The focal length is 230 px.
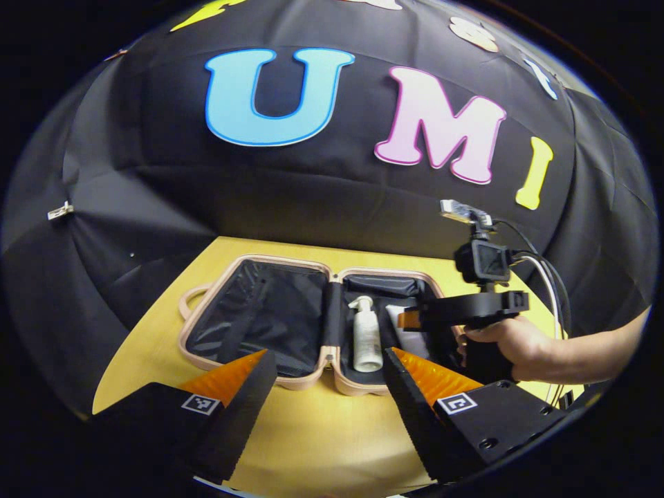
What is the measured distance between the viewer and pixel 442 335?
35.8cm

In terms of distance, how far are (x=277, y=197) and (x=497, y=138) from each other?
65.4 cm

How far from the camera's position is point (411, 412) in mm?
74

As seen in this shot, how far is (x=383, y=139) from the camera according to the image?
44.4 cm

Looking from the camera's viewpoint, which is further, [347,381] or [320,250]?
[320,250]

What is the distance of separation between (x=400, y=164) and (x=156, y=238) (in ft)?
2.546

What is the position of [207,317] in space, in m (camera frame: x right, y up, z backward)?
(-0.222, -0.138, -0.338)

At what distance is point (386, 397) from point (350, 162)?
0.538 meters

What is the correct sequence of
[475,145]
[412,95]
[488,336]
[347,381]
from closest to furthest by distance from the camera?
[488,336]
[347,381]
[412,95]
[475,145]

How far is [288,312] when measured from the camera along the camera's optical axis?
39.0cm

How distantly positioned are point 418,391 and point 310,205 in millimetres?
551

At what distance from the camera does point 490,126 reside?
1.306 ft

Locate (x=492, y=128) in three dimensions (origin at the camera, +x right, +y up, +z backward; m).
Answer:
(0.436, 0.380, -0.401)

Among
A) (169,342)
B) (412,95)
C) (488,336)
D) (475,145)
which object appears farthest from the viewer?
(475,145)

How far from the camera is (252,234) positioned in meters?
0.688

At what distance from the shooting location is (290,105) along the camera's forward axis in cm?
38.0

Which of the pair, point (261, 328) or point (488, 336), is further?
point (261, 328)

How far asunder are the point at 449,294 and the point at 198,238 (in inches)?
32.54

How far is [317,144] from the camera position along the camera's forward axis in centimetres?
45.1

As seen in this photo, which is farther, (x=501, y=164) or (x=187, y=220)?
(x=187, y=220)

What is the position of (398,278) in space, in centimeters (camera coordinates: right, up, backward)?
(16.0, -8.0, -52.0)

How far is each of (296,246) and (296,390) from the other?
519 millimetres

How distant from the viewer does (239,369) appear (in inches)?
4.21
